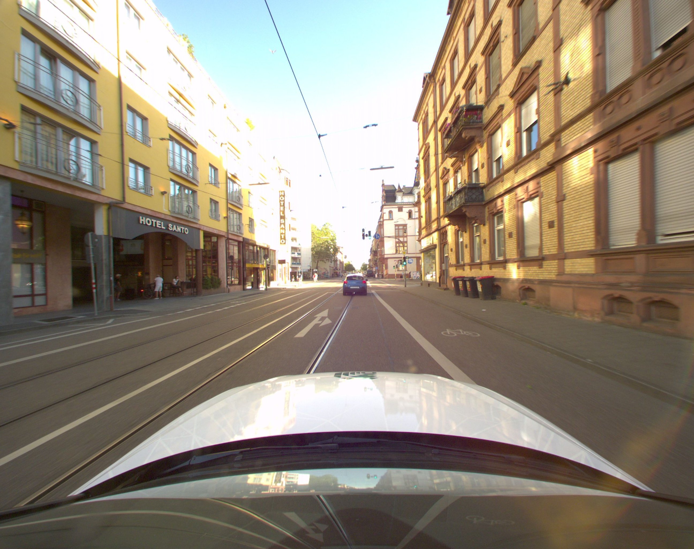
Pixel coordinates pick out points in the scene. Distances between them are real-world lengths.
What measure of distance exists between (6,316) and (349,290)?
14359 mm

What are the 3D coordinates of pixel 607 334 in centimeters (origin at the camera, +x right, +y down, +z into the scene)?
(522, 124, 530)

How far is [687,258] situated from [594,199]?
2.43 meters

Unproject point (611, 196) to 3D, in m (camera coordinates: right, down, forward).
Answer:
(6.42, -1.86, 6.42)

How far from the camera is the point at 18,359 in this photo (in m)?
5.15

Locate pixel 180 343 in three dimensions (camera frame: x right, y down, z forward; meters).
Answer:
(-4.10, 1.65, 6.20)

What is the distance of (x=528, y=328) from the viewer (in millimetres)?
6373

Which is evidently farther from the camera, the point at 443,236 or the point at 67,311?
the point at 443,236

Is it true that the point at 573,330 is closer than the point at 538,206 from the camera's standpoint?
Yes

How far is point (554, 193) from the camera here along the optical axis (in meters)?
8.22

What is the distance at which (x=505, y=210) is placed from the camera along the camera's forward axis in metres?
11.0

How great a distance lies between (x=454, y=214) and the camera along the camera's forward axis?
14917mm

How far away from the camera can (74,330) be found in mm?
8482

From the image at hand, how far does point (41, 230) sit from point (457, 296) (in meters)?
20.1

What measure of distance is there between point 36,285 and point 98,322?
469 cm

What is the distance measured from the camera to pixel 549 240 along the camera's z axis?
853cm

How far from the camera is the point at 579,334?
5.53m

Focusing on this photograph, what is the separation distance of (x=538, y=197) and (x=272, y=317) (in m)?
10.2

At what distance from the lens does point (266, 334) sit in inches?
264

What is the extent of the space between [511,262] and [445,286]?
7.68 m

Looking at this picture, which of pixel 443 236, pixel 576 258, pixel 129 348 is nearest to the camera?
pixel 129 348

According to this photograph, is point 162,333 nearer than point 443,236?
Yes

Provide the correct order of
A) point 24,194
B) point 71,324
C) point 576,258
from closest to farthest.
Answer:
point 576,258 < point 71,324 < point 24,194
